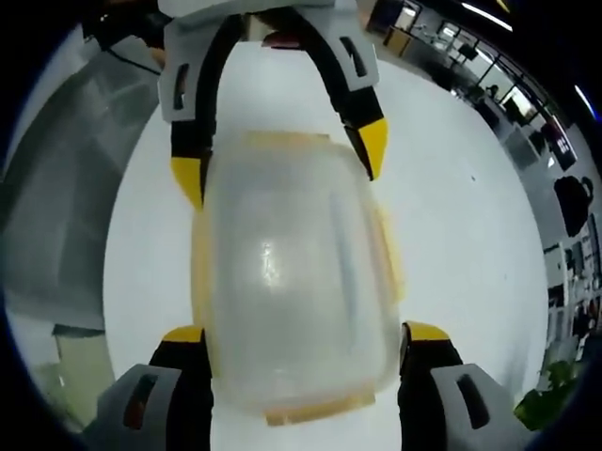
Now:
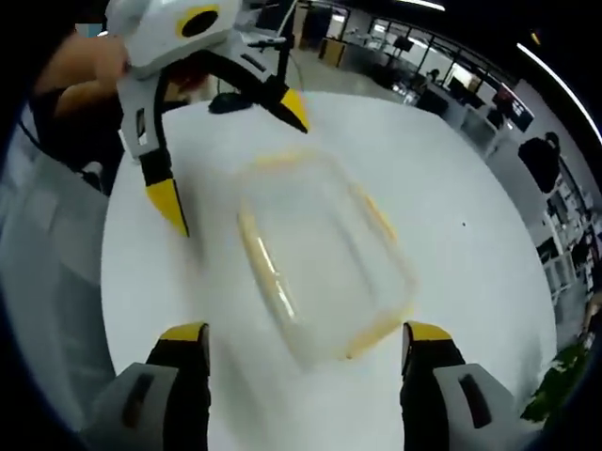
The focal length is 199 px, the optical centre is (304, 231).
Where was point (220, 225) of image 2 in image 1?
[261, 98]
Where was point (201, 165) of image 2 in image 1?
[257, 71]
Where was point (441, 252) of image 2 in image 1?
[444, 179]
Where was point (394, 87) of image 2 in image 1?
[452, 91]
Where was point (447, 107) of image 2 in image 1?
[497, 122]
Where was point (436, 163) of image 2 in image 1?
[459, 133]
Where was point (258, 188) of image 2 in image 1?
[297, 87]
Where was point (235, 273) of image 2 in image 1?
[262, 122]
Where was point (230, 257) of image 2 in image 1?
[262, 114]
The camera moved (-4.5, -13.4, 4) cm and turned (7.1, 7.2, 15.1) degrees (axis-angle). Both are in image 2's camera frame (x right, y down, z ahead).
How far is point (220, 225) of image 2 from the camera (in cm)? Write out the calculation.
Same point in image 1: (261, 98)
Lens distortion: too large to triangulate
Depth ≈ 21.4 cm
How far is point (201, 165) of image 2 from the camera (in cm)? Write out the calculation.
Same point in image 1: (257, 71)
Lens distortion: too large to triangulate
Depth ≈ 25.6 cm
